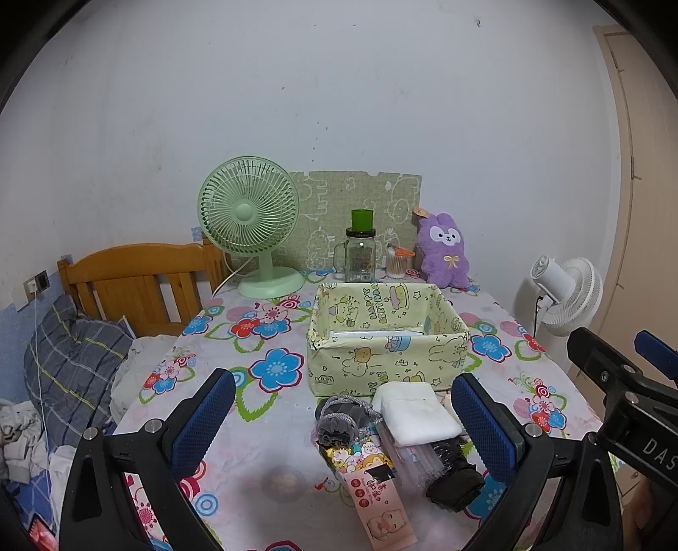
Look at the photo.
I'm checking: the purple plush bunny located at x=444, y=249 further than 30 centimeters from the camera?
Yes.
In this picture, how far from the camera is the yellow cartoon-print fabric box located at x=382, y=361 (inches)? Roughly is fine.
12 inches.
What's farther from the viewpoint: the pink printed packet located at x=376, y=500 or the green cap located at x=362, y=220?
The green cap.
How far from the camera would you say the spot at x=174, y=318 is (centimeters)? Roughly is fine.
80 centimeters.
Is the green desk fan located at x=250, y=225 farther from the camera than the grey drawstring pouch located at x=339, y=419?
Yes.
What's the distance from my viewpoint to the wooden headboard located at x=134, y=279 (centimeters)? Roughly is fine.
71 centimeters.
